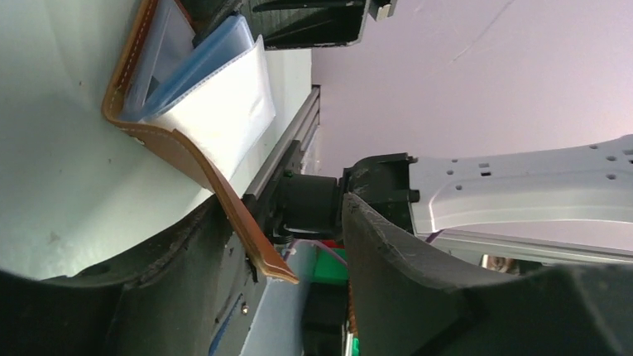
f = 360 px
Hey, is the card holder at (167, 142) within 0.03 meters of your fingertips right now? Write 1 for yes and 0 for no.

0

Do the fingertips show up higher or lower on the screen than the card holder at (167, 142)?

lower

